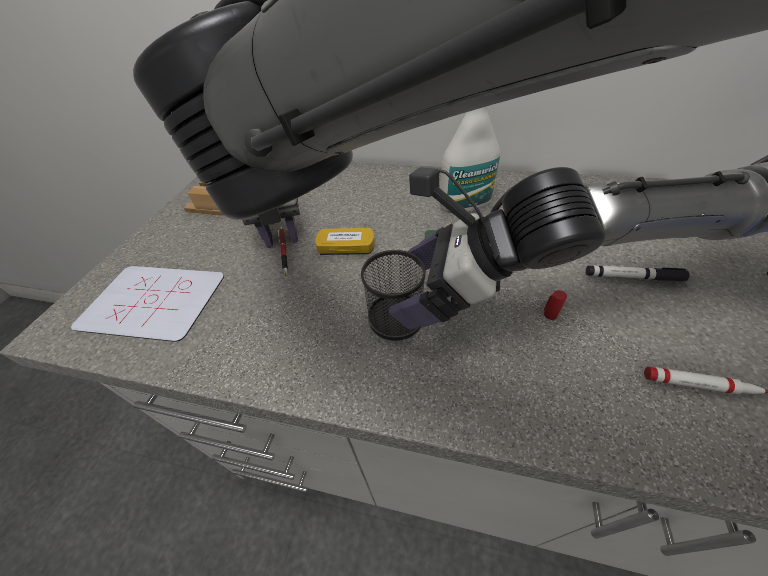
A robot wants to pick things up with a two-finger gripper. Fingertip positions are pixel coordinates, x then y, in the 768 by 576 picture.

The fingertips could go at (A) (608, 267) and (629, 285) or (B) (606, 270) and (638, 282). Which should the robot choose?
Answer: A

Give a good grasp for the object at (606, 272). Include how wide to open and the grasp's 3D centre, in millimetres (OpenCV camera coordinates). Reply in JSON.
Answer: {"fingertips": [[638, 264], [652, 291]], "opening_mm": 56, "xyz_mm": [398, -16, 514]}

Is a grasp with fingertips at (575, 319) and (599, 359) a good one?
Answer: No

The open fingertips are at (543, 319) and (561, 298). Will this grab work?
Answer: Yes

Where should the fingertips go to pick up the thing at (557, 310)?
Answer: [[537, 303], [567, 315]]

